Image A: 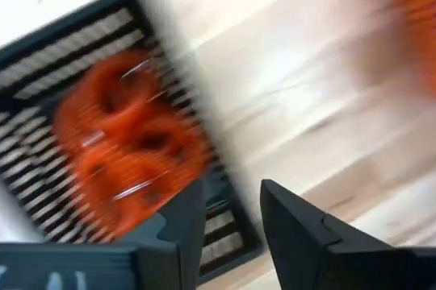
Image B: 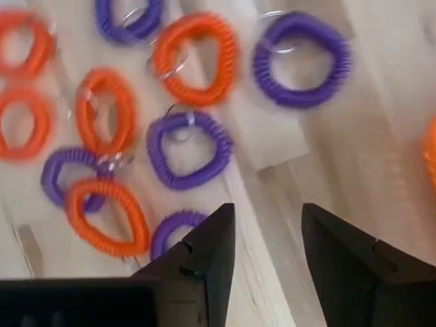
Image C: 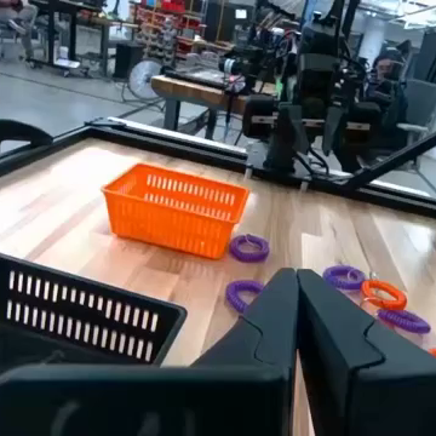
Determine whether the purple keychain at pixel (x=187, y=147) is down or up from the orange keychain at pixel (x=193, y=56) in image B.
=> down
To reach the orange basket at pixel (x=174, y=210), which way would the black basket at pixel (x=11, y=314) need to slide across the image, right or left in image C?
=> right
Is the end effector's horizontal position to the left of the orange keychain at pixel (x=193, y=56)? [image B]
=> no
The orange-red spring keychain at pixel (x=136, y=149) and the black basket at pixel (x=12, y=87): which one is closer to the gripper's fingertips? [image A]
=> the orange-red spring keychain
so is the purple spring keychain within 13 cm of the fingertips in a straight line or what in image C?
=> no
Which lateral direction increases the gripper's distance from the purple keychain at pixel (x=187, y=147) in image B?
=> right
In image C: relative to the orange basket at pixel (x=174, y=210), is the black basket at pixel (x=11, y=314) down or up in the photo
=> down
